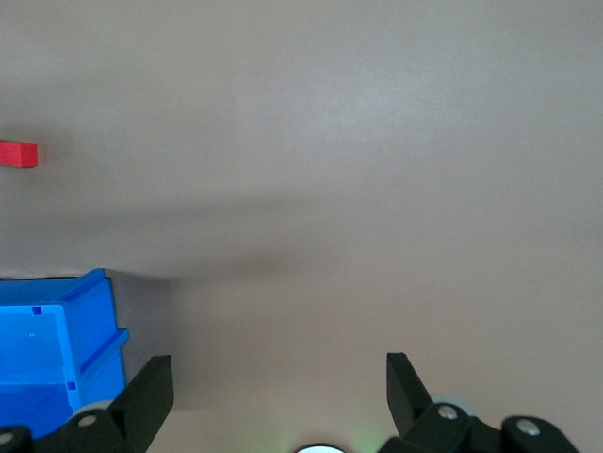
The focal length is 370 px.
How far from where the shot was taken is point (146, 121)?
0.574 meters

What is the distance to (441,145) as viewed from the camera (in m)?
0.565

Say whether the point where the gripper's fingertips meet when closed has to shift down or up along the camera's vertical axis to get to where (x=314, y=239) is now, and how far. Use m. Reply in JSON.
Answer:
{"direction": "up", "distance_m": 0.041}

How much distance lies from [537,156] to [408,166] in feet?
0.656

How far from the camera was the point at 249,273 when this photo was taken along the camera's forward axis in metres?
0.625

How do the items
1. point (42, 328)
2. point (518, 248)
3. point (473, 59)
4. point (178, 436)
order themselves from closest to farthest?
point (473, 59) → point (518, 248) → point (42, 328) → point (178, 436)

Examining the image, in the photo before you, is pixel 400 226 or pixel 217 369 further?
pixel 217 369

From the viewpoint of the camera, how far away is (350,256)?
2.004 ft

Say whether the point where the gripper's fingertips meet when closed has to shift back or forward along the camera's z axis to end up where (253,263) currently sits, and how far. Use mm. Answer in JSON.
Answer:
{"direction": "forward", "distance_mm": 457}

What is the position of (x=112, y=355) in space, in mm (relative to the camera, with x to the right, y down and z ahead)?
(-331, 220, 626)

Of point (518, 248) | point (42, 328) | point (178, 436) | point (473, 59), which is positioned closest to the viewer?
point (473, 59)

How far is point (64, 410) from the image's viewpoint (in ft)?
2.037

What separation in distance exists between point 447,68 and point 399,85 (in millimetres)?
74

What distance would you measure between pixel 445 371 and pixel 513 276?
0.207 meters

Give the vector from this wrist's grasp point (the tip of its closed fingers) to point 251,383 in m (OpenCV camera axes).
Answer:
(-0.087, 0.228, 0.509)

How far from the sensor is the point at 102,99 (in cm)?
56.8

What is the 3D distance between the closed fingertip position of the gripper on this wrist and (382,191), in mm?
458

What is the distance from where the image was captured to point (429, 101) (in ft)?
1.808

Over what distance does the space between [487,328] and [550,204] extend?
232mm

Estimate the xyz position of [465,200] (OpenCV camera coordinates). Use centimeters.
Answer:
(26.0, -4.4, 58.3)

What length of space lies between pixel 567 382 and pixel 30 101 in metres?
1.029

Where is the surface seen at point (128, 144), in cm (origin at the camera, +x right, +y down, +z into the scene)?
(-28.2, -13.4, 58.3)

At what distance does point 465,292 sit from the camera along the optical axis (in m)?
0.617

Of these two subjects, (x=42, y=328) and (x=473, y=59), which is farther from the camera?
(x=42, y=328)

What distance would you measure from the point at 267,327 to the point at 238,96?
1.274ft

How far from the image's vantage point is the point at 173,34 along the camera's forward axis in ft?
1.782

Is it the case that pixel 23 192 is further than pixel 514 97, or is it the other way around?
pixel 23 192
